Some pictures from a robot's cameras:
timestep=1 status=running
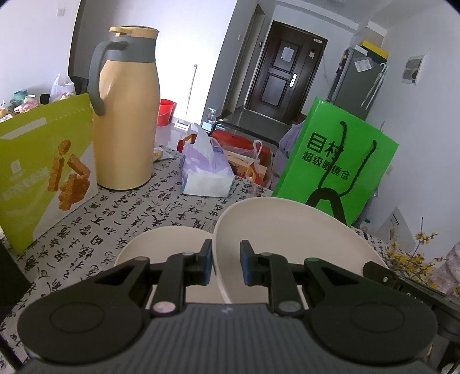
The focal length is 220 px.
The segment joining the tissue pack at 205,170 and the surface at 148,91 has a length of 0.7 ft.
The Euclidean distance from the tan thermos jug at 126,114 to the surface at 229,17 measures 8.5 ft.
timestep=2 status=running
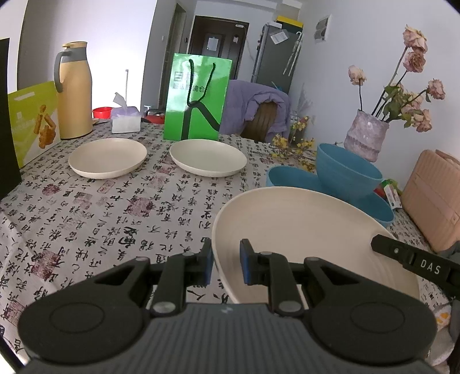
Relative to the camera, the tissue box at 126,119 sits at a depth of 2.1 ft.
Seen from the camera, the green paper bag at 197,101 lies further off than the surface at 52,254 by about 1.3 ft.
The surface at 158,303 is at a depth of 0.2 ft.
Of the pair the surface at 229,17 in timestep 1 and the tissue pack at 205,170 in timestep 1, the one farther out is the surface at 229,17 in timestep 1.
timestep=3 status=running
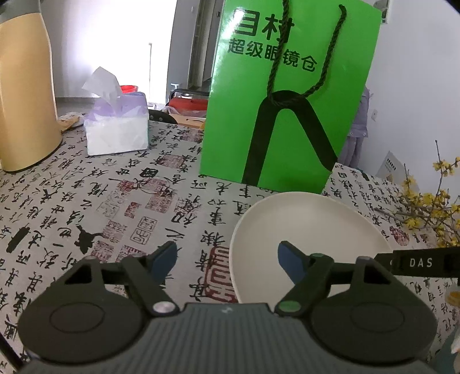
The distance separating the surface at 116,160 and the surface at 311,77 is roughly 1.0 ft.
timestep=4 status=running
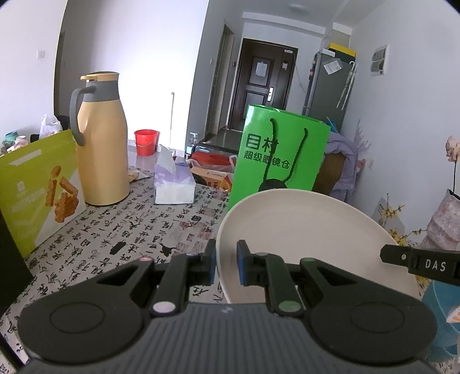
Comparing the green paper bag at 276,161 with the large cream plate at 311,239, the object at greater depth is the green paper bag.
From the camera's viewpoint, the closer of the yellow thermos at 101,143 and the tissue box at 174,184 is the yellow thermos.
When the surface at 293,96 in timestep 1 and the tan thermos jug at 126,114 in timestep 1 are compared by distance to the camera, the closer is the tan thermos jug at 126,114 in timestep 1.
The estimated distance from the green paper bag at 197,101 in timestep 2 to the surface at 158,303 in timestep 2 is 2.1 ft.
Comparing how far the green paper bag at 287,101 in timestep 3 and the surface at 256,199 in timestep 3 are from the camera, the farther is the surface at 256,199 in timestep 3.
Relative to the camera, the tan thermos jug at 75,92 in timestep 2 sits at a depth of 1.7 ft.
